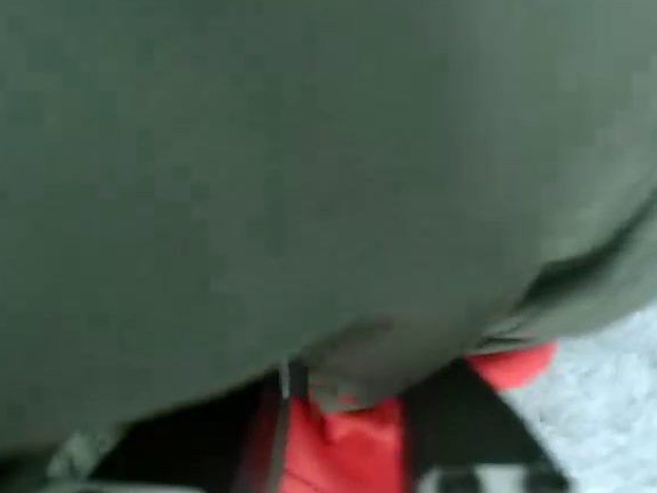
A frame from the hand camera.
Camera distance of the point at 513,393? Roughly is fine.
Its depth is about 15 centimeters.
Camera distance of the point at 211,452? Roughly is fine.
Its depth is about 9 centimeters.
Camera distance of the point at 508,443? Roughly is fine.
Its depth is about 9 centimeters.
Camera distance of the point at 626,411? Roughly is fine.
Its depth is about 16 centimeters.
